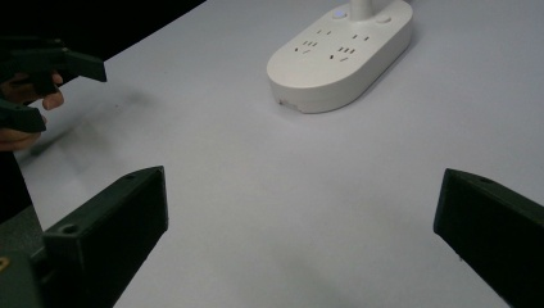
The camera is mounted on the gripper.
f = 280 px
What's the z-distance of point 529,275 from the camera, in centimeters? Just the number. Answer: 6.3
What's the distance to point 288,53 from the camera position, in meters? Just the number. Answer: 0.286
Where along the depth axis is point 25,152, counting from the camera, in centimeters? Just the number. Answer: 35.7
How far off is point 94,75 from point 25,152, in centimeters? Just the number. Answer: 15.8
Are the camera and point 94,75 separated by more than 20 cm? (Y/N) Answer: Y
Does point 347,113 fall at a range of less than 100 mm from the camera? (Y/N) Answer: N
